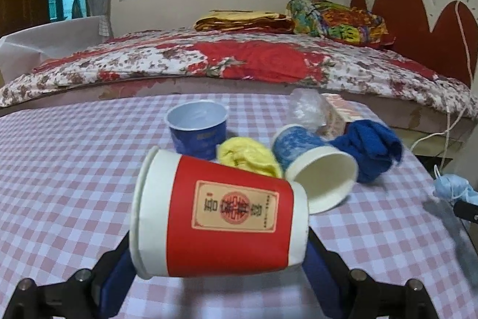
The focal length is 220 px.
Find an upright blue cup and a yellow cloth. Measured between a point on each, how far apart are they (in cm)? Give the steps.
Upright blue cup: pixel (198, 132), depth ≈ 24.7 cm
Yellow cloth: pixel (249, 158), depth ≈ 19.6 cm
Difference in the image plane ≈ 5.9 cm
Depth difference = 24.7 - 19.6 = 5.1 cm
Total distance = sqrt(difference in the image plane^2 + depth difference^2) = sqrt(5.9^2 + 5.1^2) = 7.8 cm
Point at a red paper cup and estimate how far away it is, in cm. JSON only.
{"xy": [221, 223], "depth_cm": 9.4}
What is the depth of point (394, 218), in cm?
18.5
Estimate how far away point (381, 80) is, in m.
0.43
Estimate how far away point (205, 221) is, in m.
0.09
